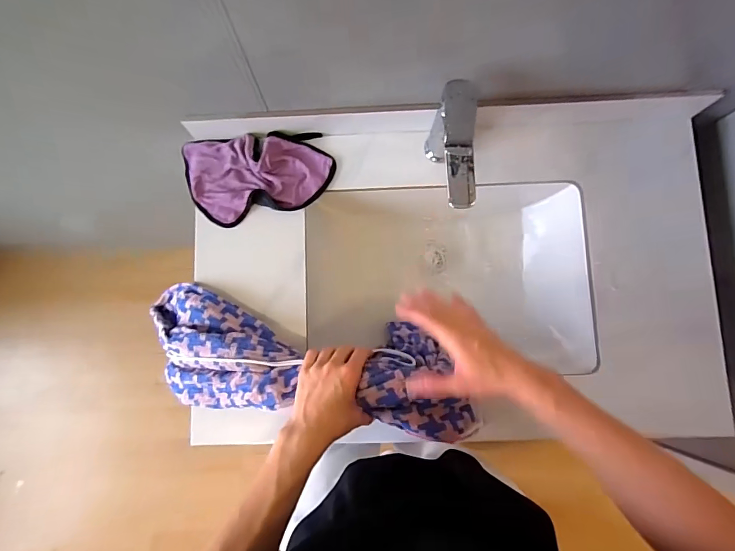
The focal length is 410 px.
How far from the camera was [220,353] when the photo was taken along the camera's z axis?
56.1 centimetres

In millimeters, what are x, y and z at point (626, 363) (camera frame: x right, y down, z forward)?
(390, 134, 643)

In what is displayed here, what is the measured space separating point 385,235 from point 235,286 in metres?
0.287

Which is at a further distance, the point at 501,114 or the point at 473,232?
the point at 473,232

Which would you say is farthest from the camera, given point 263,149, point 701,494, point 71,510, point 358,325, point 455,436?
point 71,510

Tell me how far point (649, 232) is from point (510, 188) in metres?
0.217

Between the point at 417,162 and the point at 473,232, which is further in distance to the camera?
the point at 473,232

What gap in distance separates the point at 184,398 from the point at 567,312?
60.5 cm

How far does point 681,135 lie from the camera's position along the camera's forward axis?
65.3 centimetres

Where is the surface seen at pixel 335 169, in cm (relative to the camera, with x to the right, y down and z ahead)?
(-5.3, -17.0, 65.9)

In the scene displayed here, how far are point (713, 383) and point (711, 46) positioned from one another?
1.599ft

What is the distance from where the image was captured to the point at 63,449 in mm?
1515

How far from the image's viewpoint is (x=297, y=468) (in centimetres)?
43.8

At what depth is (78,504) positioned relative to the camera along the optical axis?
1.546 meters

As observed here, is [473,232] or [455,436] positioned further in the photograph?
[473,232]

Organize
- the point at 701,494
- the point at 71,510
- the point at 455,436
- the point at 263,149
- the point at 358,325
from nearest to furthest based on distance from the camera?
the point at 701,494, the point at 455,436, the point at 263,149, the point at 358,325, the point at 71,510

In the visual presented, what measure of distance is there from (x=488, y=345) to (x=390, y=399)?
0.141 metres

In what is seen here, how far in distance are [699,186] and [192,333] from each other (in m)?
0.782

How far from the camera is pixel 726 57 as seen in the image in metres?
0.618

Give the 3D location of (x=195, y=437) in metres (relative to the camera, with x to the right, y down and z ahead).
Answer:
(-0.263, 0.247, 0.608)

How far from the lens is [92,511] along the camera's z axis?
1.584 m

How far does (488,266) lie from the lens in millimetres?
750

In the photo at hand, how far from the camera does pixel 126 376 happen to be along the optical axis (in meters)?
1.788
